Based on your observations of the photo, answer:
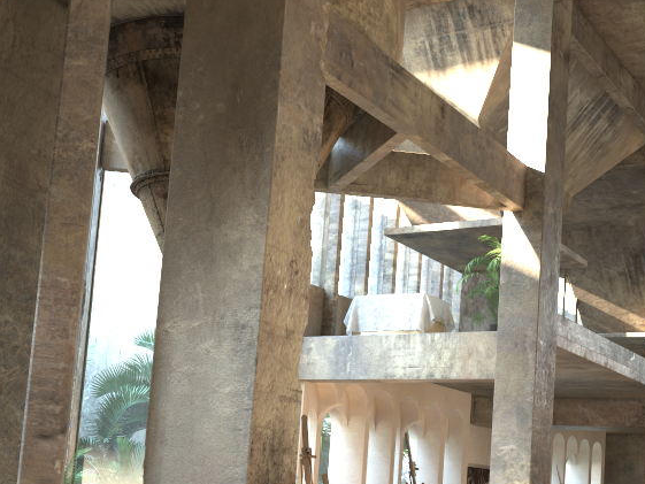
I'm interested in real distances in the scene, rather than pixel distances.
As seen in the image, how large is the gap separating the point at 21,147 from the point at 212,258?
3.32 meters

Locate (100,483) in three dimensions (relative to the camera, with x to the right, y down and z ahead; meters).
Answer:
(-11.17, 12.12, 50.41)

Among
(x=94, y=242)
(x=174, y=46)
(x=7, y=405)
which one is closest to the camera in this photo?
(x=7, y=405)

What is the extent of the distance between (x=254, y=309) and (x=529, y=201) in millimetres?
7486

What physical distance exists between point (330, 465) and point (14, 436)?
147ft

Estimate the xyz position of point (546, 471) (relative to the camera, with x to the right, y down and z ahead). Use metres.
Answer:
(3.16, 3.22, 13.83)

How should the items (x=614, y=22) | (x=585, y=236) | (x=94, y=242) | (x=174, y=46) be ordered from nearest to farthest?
(x=174, y=46), (x=94, y=242), (x=614, y=22), (x=585, y=236)

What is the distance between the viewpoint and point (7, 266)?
404 inches

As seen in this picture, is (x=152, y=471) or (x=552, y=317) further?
(x=552, y=317)

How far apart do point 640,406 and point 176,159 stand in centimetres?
1416

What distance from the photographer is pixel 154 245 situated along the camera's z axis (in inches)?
2321

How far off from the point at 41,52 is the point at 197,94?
290 cm

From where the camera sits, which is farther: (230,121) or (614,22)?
(614,22)

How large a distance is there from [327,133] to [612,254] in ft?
53.4

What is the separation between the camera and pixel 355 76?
10.9 metres

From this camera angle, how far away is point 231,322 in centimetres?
797

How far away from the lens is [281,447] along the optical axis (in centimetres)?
789

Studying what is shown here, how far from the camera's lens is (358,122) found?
13.4 meters

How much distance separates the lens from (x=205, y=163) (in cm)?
854

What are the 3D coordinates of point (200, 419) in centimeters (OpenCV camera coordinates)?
(-96, 139, 792)

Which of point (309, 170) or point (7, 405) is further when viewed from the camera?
point (7, 405)

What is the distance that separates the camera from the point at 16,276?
1035 cm

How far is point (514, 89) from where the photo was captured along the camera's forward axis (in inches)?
592
